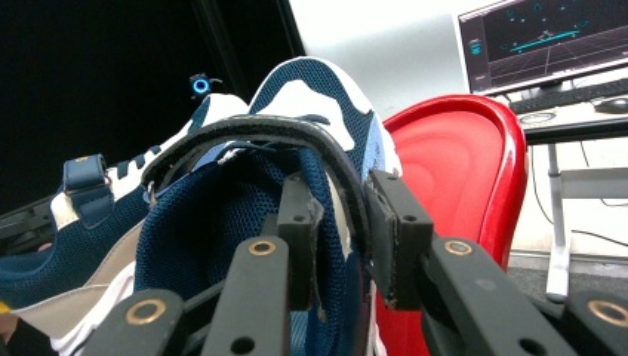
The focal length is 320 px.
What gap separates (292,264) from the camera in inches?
3.09

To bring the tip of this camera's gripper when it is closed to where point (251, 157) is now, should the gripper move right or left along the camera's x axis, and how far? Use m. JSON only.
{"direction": "left", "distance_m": 0.034}

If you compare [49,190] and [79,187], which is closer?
[79,187]

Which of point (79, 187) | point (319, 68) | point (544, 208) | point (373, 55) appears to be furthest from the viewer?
point (544, 208)

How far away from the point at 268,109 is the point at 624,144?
6.460 ft

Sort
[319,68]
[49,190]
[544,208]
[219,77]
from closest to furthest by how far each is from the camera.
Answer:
[319,68], [49,190], [219,77], [544,208]

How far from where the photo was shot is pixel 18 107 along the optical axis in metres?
0.89

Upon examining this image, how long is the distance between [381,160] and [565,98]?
4.476 ft

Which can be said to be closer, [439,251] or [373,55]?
[439,251]

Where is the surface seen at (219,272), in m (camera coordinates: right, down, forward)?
(-0.038, 0.039, 0.133)

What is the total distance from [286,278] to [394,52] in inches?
62.35

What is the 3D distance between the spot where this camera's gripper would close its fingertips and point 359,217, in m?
0.01

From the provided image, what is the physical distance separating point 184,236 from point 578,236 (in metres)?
1.98

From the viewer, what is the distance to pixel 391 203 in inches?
3.33

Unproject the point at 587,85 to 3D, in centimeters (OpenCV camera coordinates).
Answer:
(106.1, -36.0, 123.1)

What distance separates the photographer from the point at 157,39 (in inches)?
46.84

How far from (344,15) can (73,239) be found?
1.56 m

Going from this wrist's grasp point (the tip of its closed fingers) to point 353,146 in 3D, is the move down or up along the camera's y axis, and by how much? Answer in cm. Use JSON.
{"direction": "up", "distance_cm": 2.2}

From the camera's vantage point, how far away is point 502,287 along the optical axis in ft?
0.20

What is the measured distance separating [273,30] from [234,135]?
142.0 centimetres

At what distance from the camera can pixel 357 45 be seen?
60.54 inches

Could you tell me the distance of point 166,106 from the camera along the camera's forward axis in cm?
121.9

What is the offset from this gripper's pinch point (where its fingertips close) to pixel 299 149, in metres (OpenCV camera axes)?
(-0.013, -0.019, 0.001)

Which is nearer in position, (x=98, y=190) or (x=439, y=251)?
(x=439, y=251)

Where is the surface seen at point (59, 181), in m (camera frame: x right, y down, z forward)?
(-0.753, 0.009, 0.950)

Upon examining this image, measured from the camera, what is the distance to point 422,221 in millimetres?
77

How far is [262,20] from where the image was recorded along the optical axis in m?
1.36
